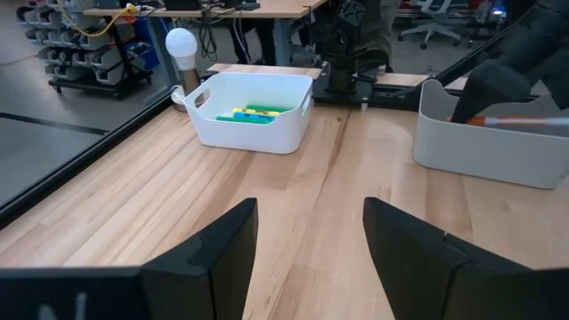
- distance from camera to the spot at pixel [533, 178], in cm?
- Estimated at 36.6 cm.
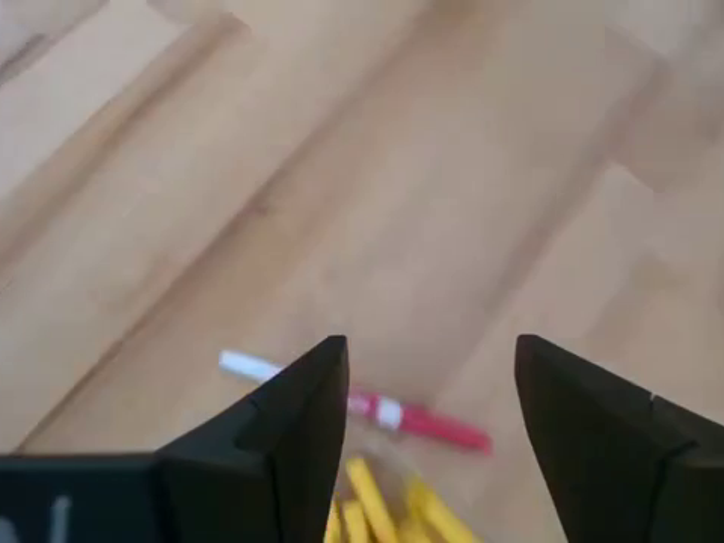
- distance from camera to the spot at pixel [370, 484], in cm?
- Estimated at 22.9 cm.
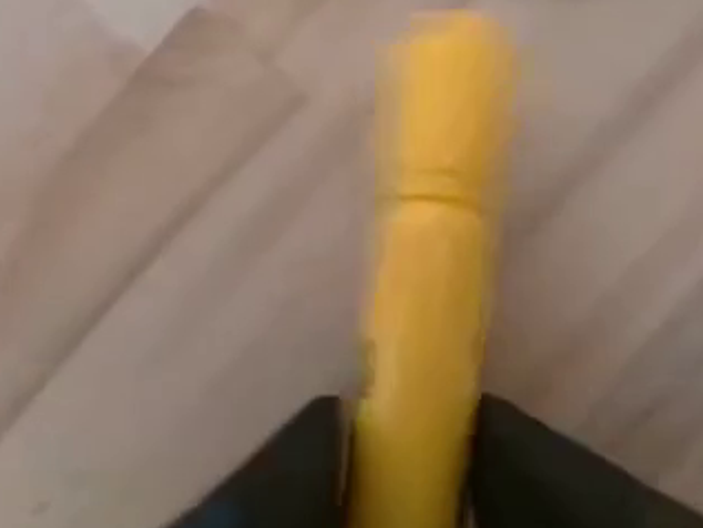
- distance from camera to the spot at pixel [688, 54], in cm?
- Estimated at 10.1 cm.
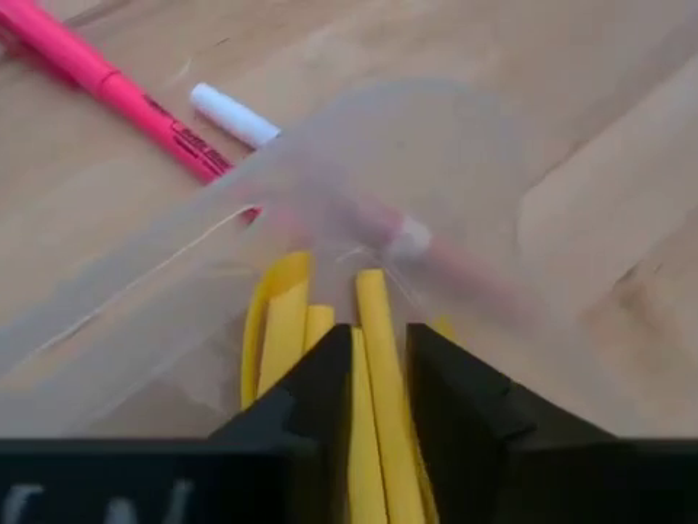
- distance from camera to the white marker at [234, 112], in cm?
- Estimated at 15.5 cm.
